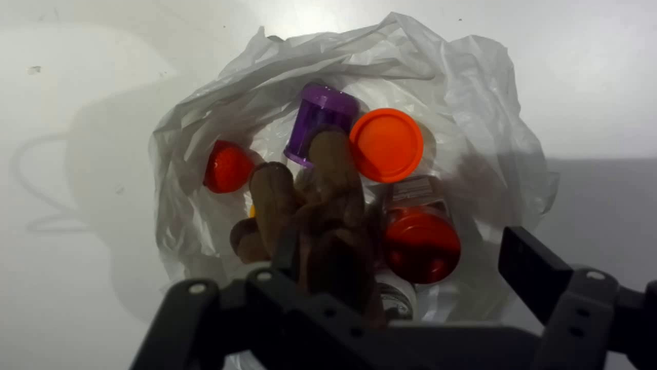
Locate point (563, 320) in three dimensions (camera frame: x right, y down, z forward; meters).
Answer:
(0.055, 0.031, 0.089)

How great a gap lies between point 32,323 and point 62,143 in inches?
9.08

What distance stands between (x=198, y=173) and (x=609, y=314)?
0.263 meters

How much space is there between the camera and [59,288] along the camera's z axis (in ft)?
1.369

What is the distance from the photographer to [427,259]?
21.2 centimetres

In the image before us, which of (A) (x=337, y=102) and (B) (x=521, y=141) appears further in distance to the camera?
(A) (x=337, y=102)

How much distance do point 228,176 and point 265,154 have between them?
0.040 metres

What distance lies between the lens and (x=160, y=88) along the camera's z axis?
1.098ft

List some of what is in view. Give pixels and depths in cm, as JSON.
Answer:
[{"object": "lone plush toy", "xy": [329, 221], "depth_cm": 20.1}]

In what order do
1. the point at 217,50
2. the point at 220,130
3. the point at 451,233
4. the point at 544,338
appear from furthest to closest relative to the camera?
the point at 217,50 → the point at 220,130 → the point at 451,233 → the point at 544,338

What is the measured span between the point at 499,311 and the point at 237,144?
0.238 meters

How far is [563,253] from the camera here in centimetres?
30.3

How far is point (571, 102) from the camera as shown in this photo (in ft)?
0.909

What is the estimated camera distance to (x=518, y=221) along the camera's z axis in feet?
0.743

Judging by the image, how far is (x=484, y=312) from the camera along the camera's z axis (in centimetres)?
28.0

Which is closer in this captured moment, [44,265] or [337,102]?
[337,102]

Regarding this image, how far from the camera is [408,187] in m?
0.267

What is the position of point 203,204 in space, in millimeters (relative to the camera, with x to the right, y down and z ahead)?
(-103, 13, 304)
